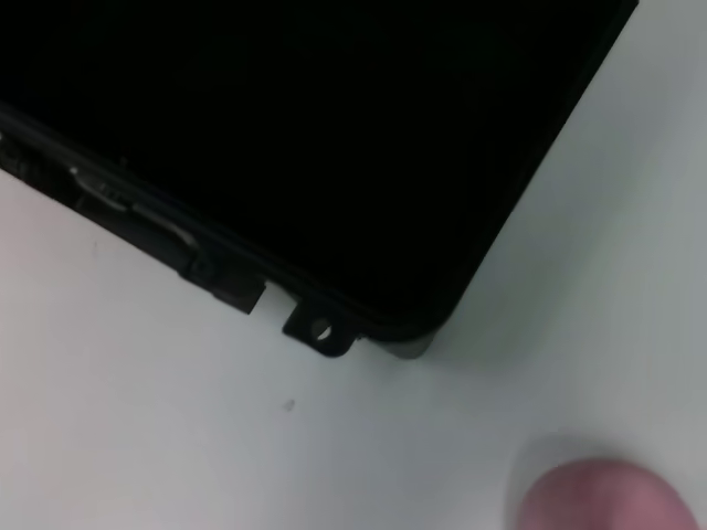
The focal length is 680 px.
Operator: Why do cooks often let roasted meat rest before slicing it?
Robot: Resting helps the meat hold on to more of its juices when it is cut.
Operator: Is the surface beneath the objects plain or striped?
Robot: Plain
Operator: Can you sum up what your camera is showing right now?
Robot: A black, flat-looking object with a rounded corner and a small tab with a hole sits on a white surface, with a rounded pink object partly in view at the bottom right.
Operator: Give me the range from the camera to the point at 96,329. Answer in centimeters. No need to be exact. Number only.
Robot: 30
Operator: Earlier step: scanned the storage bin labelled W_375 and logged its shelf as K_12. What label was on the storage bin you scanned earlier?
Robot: W_375
